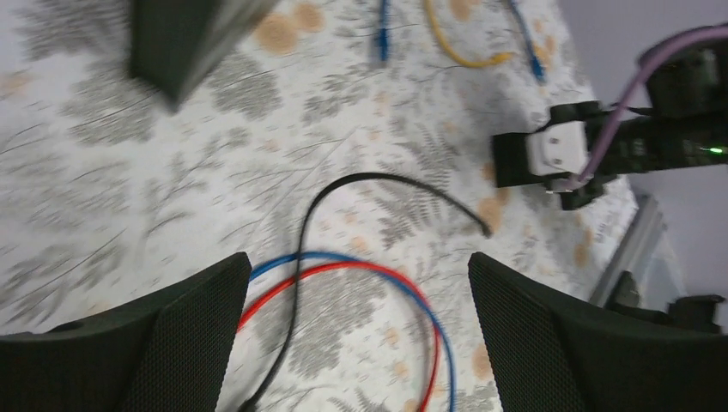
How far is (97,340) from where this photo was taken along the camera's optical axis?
64 millimetres

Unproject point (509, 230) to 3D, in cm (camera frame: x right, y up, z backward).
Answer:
(18.7, -2.7, -47.9)

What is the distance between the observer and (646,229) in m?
0.709

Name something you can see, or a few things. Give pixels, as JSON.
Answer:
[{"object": "thin black cable", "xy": [387, 176]}]

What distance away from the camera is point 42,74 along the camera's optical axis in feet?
0.759

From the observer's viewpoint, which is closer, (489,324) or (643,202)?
(489,324)

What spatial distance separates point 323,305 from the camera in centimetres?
32.4

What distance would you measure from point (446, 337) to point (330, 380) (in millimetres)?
138

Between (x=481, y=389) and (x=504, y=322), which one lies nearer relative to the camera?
(x=504, y=322)

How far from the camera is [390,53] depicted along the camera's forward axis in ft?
1.287

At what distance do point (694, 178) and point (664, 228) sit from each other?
12.3cm

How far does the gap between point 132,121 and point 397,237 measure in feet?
0.811

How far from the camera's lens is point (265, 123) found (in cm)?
31.0

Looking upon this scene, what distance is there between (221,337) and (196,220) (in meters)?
0.177

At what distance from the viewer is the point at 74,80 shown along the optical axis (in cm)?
24.0

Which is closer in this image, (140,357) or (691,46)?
(140,357)

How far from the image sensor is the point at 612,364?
64 millimetres

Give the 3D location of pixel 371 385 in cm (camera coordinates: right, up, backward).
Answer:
(0.5, -16.5, -34.4)
